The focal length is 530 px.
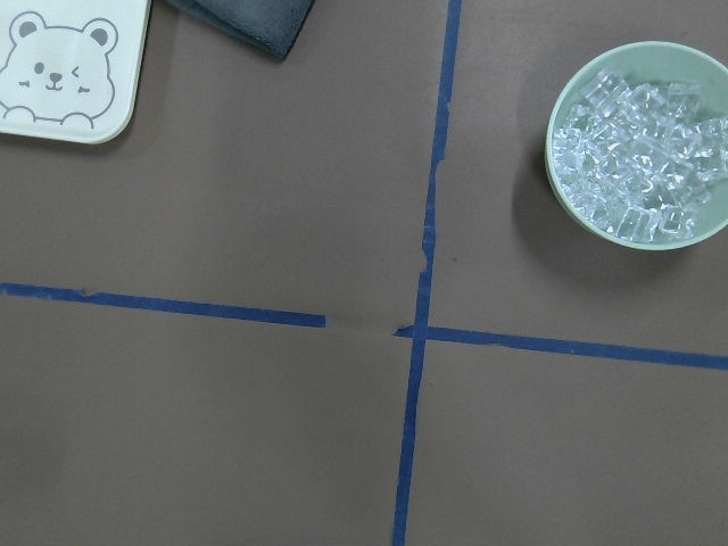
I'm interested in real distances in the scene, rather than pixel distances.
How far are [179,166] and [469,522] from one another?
35.1 cm

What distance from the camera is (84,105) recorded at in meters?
0.42

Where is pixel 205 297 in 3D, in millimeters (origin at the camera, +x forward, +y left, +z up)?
(410, 125, -20)

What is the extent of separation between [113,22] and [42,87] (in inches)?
3.06

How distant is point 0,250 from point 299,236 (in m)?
0.24

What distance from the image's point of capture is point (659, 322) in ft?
1.27

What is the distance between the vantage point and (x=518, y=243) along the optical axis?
0.40 meters

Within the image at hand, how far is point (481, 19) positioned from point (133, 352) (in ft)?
1.22

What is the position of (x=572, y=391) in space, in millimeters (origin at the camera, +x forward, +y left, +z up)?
(388, -153, -89)

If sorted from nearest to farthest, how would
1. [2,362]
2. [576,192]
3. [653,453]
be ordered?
1. [576,192]
2. [653,453]
3. [2,362]

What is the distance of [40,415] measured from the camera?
415 millimetres

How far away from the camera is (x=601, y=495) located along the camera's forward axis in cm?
38.4

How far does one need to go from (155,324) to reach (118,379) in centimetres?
5.2

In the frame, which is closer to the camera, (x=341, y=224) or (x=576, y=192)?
(x=576, y=192)

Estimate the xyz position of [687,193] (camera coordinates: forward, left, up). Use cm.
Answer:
(35.0, -21.5, 5.2)

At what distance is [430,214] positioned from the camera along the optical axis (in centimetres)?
40.1

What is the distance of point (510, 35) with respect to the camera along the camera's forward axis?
1.319ft

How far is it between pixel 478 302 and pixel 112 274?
0.940ft

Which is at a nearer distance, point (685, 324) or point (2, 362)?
point (685, 324)

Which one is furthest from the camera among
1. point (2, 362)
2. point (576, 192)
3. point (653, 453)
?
point (2, 362)

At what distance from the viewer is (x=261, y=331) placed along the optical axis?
406mm

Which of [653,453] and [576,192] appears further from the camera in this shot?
[653,453]

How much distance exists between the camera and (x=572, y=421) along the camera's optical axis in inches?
15.25
